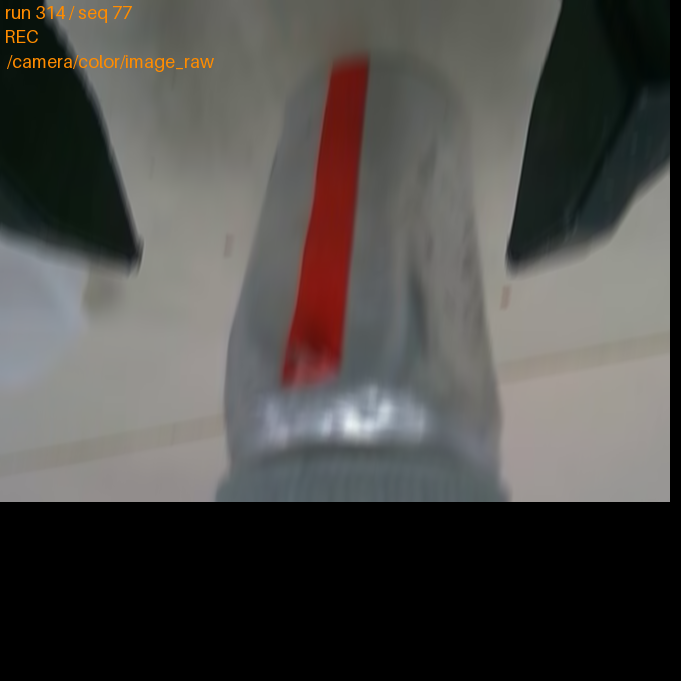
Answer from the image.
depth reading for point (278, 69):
6 inches
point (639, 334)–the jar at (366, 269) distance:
7 inches
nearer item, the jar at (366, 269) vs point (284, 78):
the jar at (366, 269)
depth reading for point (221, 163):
7 inches
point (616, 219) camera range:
3 inches
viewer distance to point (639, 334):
9 inches
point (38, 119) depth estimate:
3 inches
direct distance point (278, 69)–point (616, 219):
4 inches
